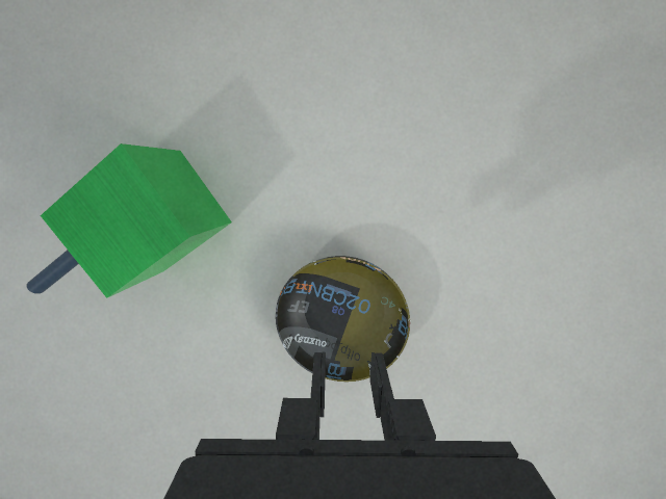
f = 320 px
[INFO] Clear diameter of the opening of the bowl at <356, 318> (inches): 3.9 inches
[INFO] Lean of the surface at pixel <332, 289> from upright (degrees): 90 deg
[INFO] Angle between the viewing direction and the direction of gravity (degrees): 15 deg
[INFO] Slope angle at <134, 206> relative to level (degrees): 0 deg
